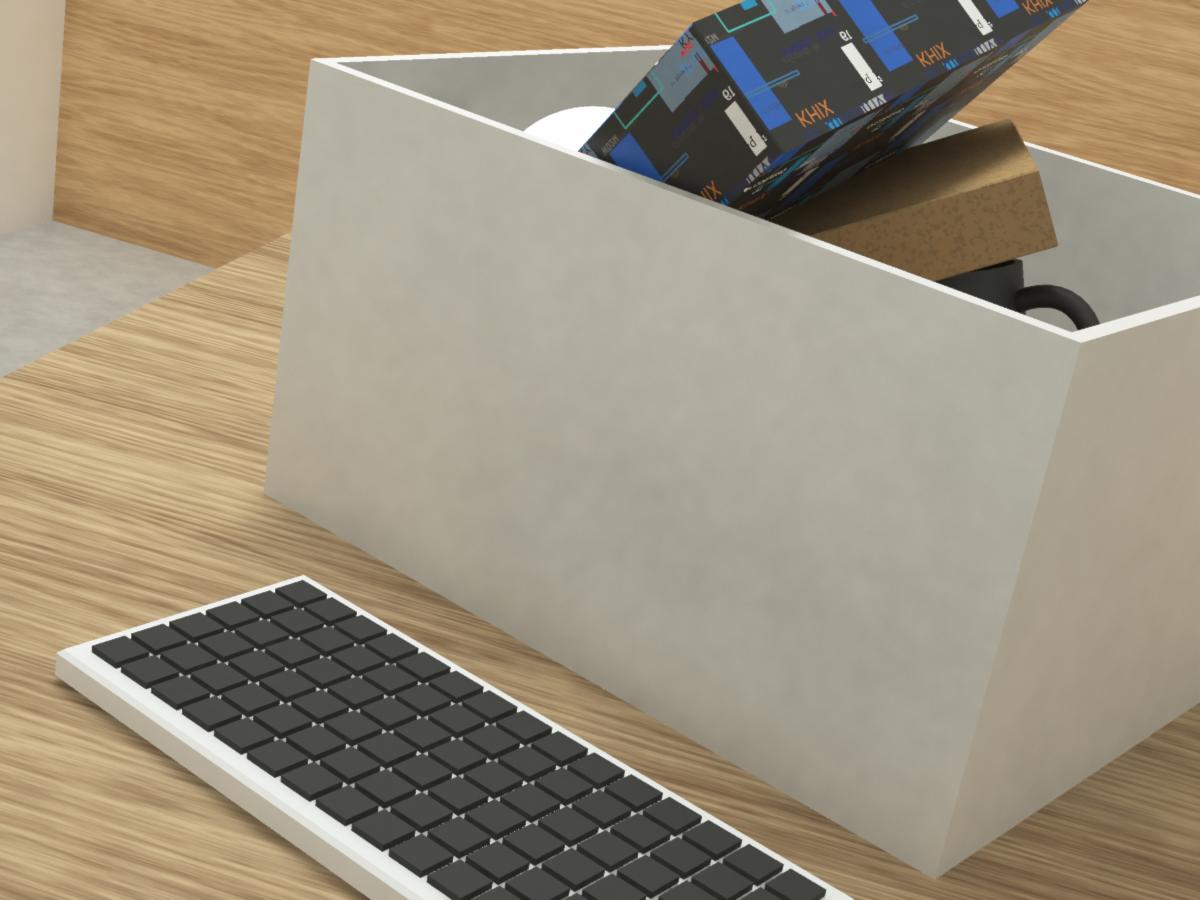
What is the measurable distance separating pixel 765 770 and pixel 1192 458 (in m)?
0.216

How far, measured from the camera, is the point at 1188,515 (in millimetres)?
801

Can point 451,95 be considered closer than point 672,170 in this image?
No

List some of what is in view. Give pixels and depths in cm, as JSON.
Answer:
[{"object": "box", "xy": [811, 92], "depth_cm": 74.1}]

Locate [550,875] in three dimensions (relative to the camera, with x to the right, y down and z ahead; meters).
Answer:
(-0.017, 0.148, 0.663)

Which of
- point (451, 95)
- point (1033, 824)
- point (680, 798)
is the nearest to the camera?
point (680, 798)

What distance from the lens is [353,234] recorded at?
0.880 meters

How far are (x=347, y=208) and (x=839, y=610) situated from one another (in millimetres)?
306

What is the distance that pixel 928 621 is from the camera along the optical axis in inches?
28.05

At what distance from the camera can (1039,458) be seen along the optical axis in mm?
670

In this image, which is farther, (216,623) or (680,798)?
(216,623)

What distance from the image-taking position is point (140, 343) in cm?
112.4

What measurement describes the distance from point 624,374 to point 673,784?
16.8cm

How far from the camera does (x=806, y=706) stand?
0.757m

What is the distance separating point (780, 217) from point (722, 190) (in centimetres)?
11.6

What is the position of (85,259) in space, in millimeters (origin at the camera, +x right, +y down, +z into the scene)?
(-1092, -405, 4050)

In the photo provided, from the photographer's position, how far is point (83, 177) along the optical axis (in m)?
4.198

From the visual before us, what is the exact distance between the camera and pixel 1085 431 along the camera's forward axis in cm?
68.3
